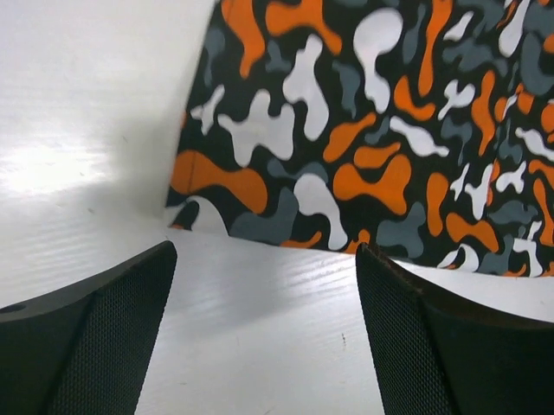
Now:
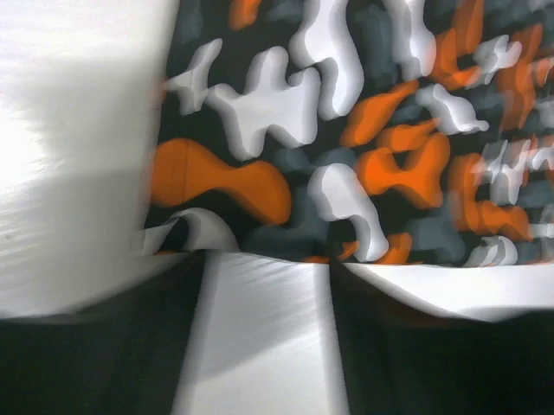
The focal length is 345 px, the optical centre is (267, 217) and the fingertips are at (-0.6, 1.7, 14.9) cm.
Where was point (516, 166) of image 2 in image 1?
[479, 186]
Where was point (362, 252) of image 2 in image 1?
[326, 241]
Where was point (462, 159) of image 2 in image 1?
[425, 177]
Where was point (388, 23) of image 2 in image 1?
[347, 74]
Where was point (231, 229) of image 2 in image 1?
[220, 214]
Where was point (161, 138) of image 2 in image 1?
[179, 149]
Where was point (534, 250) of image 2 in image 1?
[498, 260]
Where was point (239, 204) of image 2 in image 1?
[228, 197]
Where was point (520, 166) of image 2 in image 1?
[483, 187]
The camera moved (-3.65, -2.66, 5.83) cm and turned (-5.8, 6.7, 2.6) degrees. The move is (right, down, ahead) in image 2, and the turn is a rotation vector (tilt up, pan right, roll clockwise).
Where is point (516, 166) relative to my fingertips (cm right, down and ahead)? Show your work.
In image 1: (479, 186)
Lens distortion: small
Corrected for the turn = (479, 186) rotated by (5.8, -6.7, -2.6) degrees = (427, 145)
Parallax in x = 427 − 516 = -89 px
Pixels from centre = 427 − 267 = 160 px
Depth = (focal length × move right − pixels from centre × move ahead) / parallax = (345 × (-3.65) − 160 × 5.83) / (-89) = (-1259.25 − 932.8) / (-89) = -2192.05 / (-89) = 24.6 cm
Right of the camera ≈ 18.2 cm
Down from the camera ≈ -3.7 cm
Offset = (right, down, depth) − fingertips = (18.2, -3.7, 24.6) − (-0.6, 1.7, 14.9) = (18.8, -5.4, 9.7) cm
Is that point where the fingertips would close? no
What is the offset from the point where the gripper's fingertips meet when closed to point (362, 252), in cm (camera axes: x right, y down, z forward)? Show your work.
In image 1: (326, 241)
Lens distortion: small
Corrected for the turn = (326, 241) rotated by (5.8, -6.7, -2.6) degrees = (285, 204)
Parallax in x = 285 − 362 = -77 px
Pixels from centre = 285 − 267 = 18 px
Depth = (focal length × move right − pixels from centre × move ahead) / parallax = (345 × (-3.65) − 18 × 5.83) / (-77) = (-1259.25 − 104.94) / (-77) = -1364.19 / (-77) = 17.7 cm
Right of the camera = (x − centre x) × depth / focal length = (362 − 267) × 17.7 / 345 = 4.9 cm
Down from the camera = (y − centre y) × depth / focal length = (252 − 217) × 17.7 / 345 = 1.8 cm
Offset = (right, down, depth) − fingertips = (4.9, 1.8, 17.7) − (-0.6, 1.7, 14.9) = (5.5, 0.1, 2.8) cm
Is that point where the fingertips would close? no
